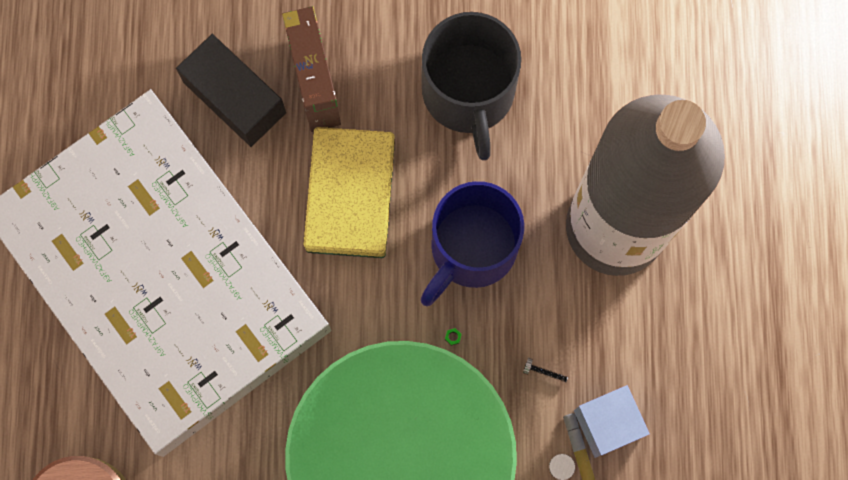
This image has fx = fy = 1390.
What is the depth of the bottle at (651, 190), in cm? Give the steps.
Real span: about 8.3 cm
Edges: (591, 160), (695, 212)
Apparent span = sqrt((695 - 591)^2 + (212 - 160)^2) = 116 px
Depth = focal length * real span / apparent span = 1390 * 8.3 / 116 = 99.5 cm
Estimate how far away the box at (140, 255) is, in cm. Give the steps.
Real span: about 25.9 cm
Edges: (63, 151), (245, 394)
Apparent span = sqrt((245 - 63)^2 + (394 - 151)^2) = 304 px
Depth = focal length * real span / apparent span = 1390 * 25.9 / 304 = 118.4 cm
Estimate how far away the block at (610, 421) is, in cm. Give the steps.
Real span: about 4.8 cm
Edges: (584, 433), (638, 409)
Apparent span = sqrt((638 - 584)^2 + (433 - 409)^2) = 59 px
Depth = focal length * real span / apparent span = 1390 * 4.8 / 59 = 113.1 cm
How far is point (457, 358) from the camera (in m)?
1.12
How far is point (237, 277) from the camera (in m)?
1.16
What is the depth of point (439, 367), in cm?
114.5
